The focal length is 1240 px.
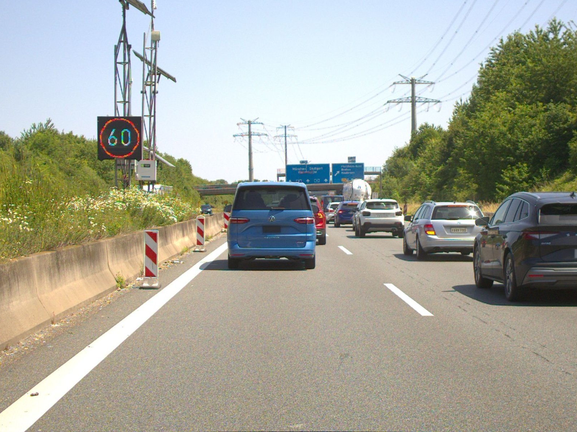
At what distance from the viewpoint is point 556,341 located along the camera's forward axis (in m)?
13.1

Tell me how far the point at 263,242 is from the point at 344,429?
1759 centimetres

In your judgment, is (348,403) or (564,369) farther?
(564,369)

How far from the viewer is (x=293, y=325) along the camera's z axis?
48.8 ft

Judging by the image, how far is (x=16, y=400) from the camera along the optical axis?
927cm

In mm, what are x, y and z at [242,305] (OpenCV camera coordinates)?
(-652, 1267, 17692)

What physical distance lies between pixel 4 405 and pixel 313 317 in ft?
23.2

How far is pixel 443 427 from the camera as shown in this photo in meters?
8.20

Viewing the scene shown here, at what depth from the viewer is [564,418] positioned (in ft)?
28.3

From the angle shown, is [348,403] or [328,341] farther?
[328,341]

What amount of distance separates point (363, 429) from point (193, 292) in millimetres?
12079

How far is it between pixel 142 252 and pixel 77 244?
18.6ft

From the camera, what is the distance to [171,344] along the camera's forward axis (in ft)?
41.9

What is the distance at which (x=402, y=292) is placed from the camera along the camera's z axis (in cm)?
1997

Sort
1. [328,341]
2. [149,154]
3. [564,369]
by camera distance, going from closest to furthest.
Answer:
1. [564,369]
2. [328,341]
3. [149,154]

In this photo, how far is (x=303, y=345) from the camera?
42.1 ft

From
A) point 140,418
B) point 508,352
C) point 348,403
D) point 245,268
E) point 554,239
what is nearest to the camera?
point 140,418

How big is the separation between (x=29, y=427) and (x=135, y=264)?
14.2 metres

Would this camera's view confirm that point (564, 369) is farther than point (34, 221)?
No

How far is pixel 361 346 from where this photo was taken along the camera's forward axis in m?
12.7

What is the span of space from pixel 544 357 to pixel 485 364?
32.3 inches

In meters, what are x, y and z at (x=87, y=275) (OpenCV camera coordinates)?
(-2.86, 0.85, 17.60)

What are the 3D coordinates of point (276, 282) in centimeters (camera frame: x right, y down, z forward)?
(-22, 119, 2233)
